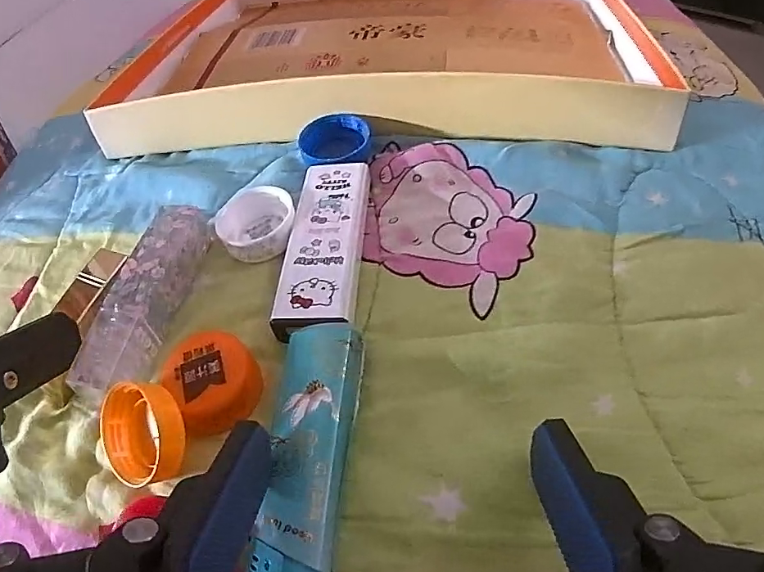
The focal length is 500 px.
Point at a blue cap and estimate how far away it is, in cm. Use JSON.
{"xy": [337, 137], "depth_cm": 21.5}
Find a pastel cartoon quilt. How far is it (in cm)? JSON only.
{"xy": [693, 304], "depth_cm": 15.3}
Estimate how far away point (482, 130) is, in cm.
21.2
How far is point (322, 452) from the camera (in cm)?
12.1
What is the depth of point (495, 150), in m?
0.204
